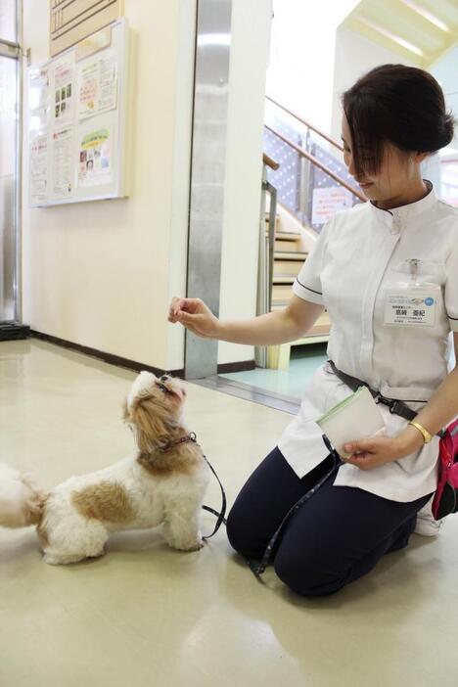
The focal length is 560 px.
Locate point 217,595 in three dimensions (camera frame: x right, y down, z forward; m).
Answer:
(-0.03, 0.58, 1.28)

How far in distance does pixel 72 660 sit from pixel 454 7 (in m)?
8.81

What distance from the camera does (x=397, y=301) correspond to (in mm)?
1219

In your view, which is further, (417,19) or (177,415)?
(417,19)

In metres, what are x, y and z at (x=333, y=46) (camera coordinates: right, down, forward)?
(1.41, -4.01, 7.50)

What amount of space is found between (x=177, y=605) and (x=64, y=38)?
4.10m

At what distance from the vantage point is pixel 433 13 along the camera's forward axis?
24.5 ft

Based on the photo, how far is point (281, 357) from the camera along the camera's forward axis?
391 cm

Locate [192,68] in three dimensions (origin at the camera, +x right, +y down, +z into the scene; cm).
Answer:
(-21, -159, 320)

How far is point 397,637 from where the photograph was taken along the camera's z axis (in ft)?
3.77

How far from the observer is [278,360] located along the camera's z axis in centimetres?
391

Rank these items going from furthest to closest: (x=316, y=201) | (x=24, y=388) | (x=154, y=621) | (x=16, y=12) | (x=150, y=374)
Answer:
(x=316, y=201) > (x=16, y=12) > (x=24, y=388) > (x=150, y=374) > (x=154, y=621)

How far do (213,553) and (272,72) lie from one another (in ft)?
23.4

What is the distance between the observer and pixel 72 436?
231 centimetres

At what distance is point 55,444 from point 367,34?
7620 mm

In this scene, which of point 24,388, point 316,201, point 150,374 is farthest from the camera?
point 316,201

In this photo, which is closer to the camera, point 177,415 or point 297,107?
point 177,415

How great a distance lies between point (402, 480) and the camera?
122cm

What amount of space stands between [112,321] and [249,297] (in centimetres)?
96

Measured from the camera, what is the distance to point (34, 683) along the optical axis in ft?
3.22

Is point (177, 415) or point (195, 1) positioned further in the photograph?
point (195, 1)

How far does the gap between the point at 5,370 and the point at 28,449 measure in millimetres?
1543

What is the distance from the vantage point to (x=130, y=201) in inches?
139
